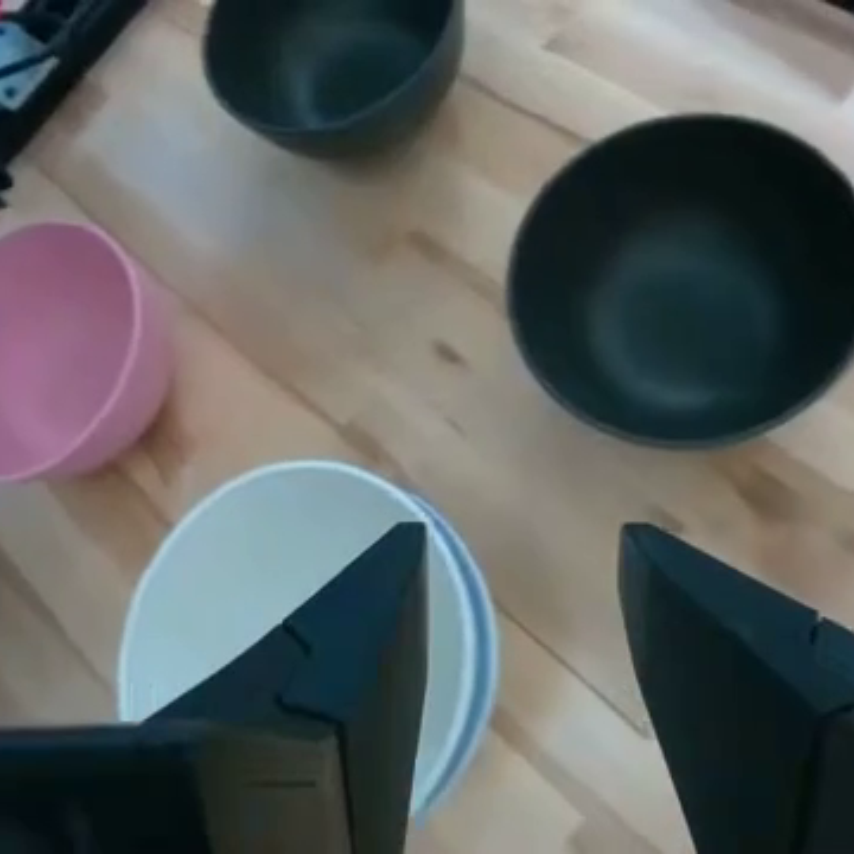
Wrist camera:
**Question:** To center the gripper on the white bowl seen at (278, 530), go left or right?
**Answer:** left

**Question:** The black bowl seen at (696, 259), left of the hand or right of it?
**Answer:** right

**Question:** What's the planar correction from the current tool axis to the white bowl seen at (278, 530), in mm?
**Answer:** 91 mm to the left and 99 mm down

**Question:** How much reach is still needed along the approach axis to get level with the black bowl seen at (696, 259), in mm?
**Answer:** 282 mm

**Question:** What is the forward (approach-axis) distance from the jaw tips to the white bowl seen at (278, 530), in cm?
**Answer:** 19.2 cm

